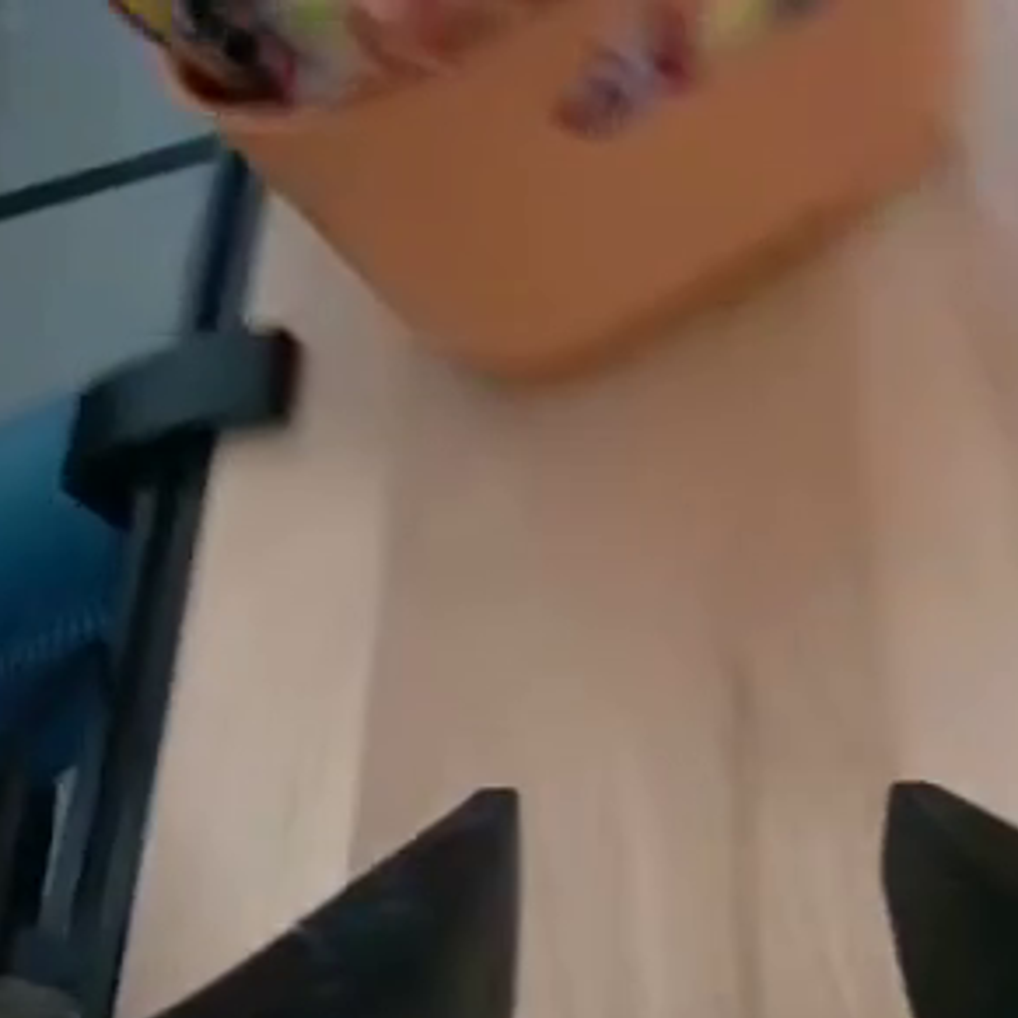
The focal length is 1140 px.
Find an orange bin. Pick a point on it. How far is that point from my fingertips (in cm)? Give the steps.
Where the fingertips would meet: pixel (699, 827), depth ~ 10.9 cm
Orange bin: pixel (540, 239), depth ~ 19.2 cm
Ahead = object depth - fingertip depth = 19.2 - 10.9 = 8.3 cm
Right of the fingertips ~ -1.9 cm
Down from the fingertips ~ -8.5 cm
Distance = sqrt(ahead**2 + right**2 + down**2) = sqrt(8.3**2 + (-1.9)**2 + (-8.5)**2) = 12.0 cm
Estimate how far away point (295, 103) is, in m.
0.164
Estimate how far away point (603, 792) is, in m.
0.185
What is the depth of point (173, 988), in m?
0.195
